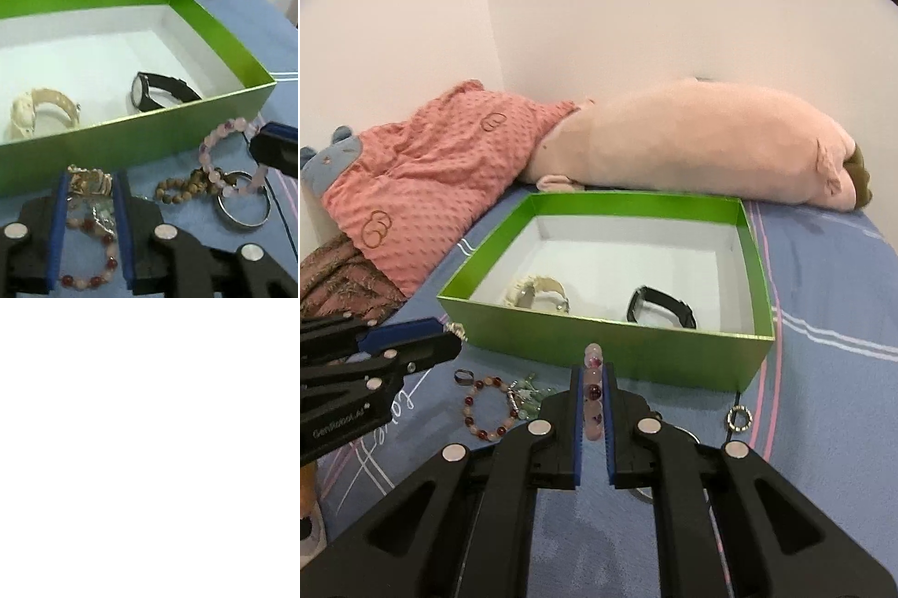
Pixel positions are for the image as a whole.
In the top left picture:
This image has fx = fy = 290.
Measured from the camera, the closer of the spot at pixel [15, 181] and the spot at pixel [236, 214] is the spot at pixel [15, 181].
The range from the camera to the green box at [116, 153] is 0.21 m.
Comparing the spot at pixel [251, 205] with the spot at pixel [189, 263], the object at greater depth is the spot at pixel [251, 205].
Looking through the camera, the spot at pixel [193, 207] is about 0.24 m away.
From the green box at [116, 153] to the spot at pixel [193, 207] it is 0.08 m.
The distance from the camera to the spot at pixel [176, 83] is 0.30 m.
From where the picture was taken, the spot at pixel [39, 81] is about 0.28 m away.
